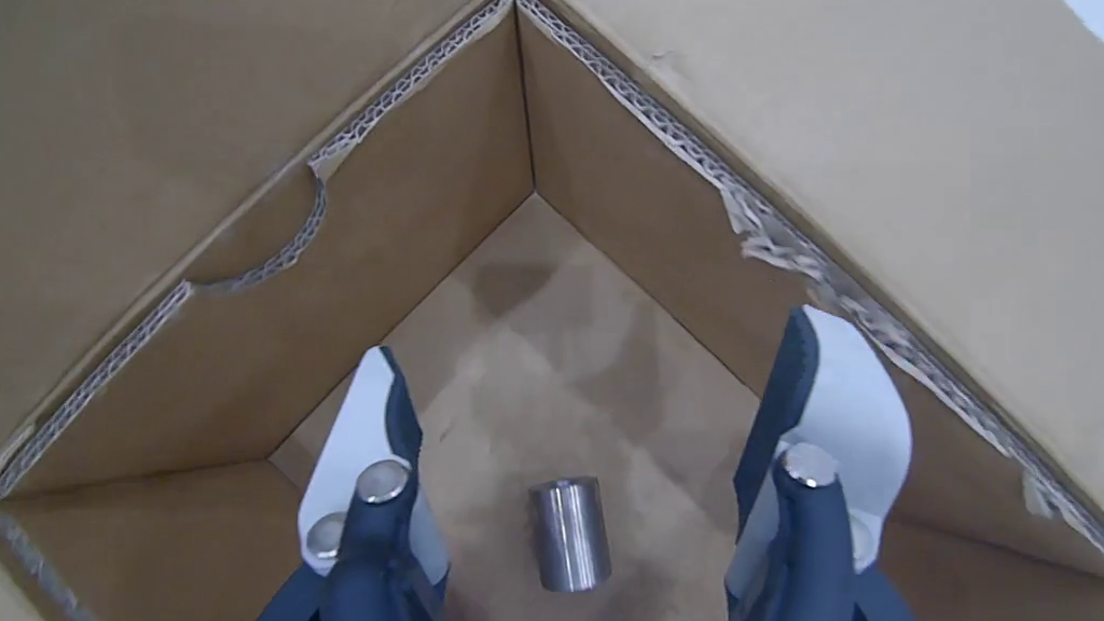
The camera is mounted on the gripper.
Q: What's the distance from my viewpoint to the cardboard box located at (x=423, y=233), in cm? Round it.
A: ~24 cm
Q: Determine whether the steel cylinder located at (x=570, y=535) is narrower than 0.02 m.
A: no
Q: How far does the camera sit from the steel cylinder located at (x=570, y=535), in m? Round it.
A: ~0.25 m
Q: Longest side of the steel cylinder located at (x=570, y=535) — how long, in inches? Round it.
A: ~2 in
